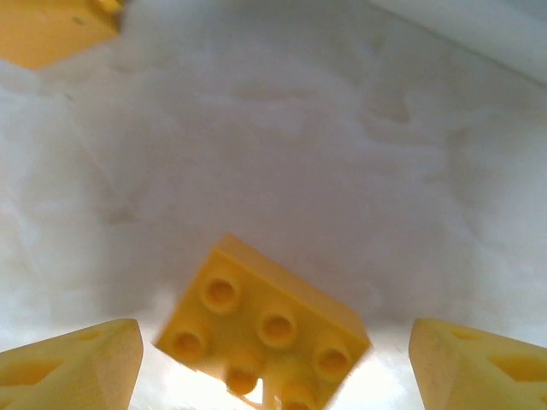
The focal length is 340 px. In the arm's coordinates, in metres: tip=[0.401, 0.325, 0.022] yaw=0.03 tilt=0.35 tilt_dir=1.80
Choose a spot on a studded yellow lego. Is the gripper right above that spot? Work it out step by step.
Studded yellow lego: at (261, 328)
Spot straight below the gripper: (275, 335)
Offset right in the picture ≈ -0.003 m
Offset up in the picture ≈ 0.008 m
Picture right, in the arm's axes = (cos(yaw), sin(yaw)) = (cos(0.03), sin(0.03)) = (1.000, 0.030)
Picture up, in the arm's axes = (-sin(yaw), cos(yaw)) = (-0.030, 1.000)
Move = offset right × picture right + offset up × picture up = -0.003 × (1.000, 0.030) + 0.008 × (-0.030, 1.000) = (-0.003, 0.008) m
Target = tip + move = (0.401, 0.325) + (-0.003, 0.008) = (0.398, 0.333) m
Distance to move = √((-0.003)² + 0.008²) = 0.009 m
Lined up (within 0.02 m)? 0.009 < 0.02, so yes
